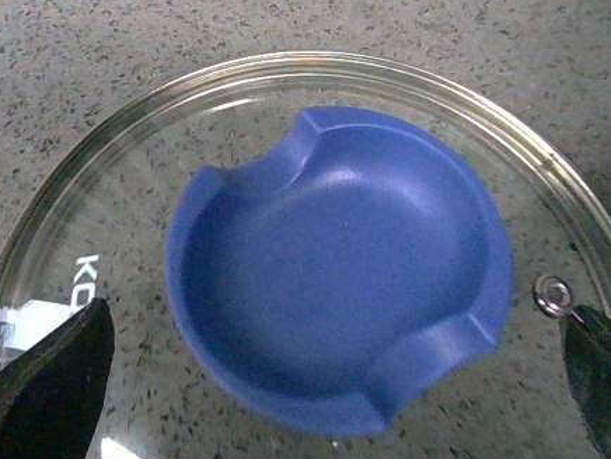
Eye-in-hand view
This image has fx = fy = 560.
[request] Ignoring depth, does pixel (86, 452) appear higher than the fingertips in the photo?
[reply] no
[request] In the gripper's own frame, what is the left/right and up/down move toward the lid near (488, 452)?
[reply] right by 1.6 inches / down by 1.8 inches
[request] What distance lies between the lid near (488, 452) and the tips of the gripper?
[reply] 2.4 inches
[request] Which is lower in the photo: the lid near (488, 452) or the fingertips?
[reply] the lid near (488, 452)
